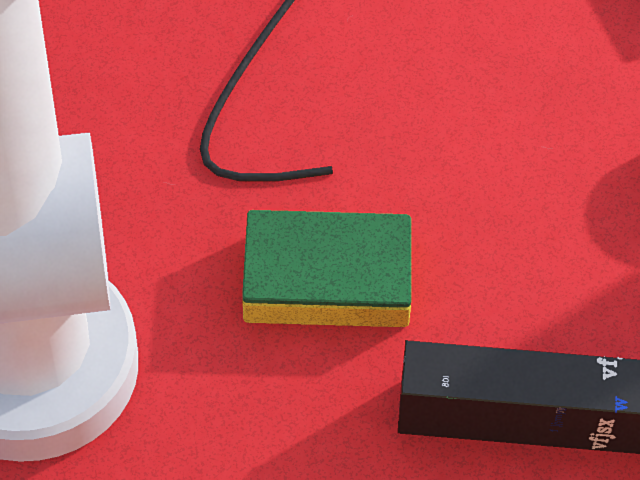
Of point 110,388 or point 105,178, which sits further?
point 105,178

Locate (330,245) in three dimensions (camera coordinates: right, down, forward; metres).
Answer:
(0.007, 0.004, 1.203)

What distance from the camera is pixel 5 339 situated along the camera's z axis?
3.544 ft

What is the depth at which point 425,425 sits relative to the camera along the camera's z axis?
1.149 m

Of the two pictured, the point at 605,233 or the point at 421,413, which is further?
the point at 605,233

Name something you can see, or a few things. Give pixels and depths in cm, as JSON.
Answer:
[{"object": "sponge", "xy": [327, 268], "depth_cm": 119.3}]

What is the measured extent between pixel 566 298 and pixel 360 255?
5.42 inches

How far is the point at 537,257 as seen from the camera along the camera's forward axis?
1.237 metres

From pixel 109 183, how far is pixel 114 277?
0.076m

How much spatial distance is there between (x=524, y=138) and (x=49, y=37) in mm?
342

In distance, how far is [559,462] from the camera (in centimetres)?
115.2

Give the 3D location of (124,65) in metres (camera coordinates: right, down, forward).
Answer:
(-0.137, -0.122, 1.323)

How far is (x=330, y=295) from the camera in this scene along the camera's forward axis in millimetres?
1182

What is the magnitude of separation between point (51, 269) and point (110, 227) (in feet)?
0.755

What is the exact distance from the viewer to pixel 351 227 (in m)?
1.211

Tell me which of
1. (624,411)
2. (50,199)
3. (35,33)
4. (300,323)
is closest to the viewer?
(35,33)

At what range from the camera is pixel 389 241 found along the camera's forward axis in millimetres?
1206

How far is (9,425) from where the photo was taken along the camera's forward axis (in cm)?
112.2
